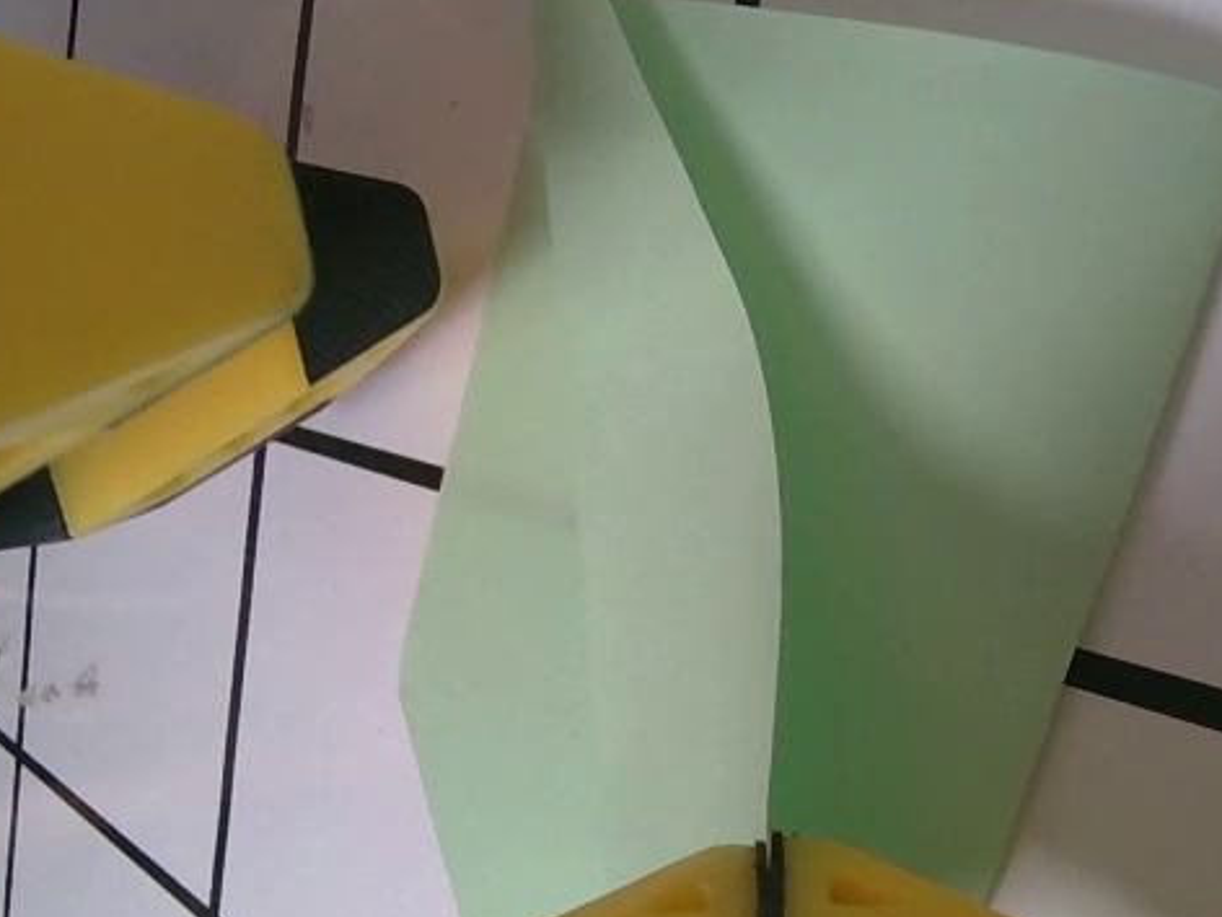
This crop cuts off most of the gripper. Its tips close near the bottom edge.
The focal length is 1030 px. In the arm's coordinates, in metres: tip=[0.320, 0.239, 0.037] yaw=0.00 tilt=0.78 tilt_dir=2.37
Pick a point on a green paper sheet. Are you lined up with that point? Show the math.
Green paper sheet: pixel (961, 237)
Where the gripper would land if lowered straight down: (901, 844)
Gap right in the picture ≈ 0.011 m
Gap up in the picture ≈ 0.065 m
Picture right, in the arm's axes = (cos(yaw), sin(yaw)) = (cos(0.00), sin(0.00)) = (1.000, 0.000)
Picture up, in the arm's axes = (-sin(yaw), cos(yaw)) = (0.000, 1.000)
Move = gap right × picture right + gap up × picture up = 0.011 × (1.000, 0.000) + 0.065 × (0.000, 1.000) = (0.011, 0.065) m
New position = tip + move = (0.320, 0.239) + (0.011, 0.065) = (0.331, 0.304) m
Length of the move = √(0.011² + 0.065²) = 0.066 m
Lined up (within 0.02 m)? 0.066 ≥ 0.02, so no
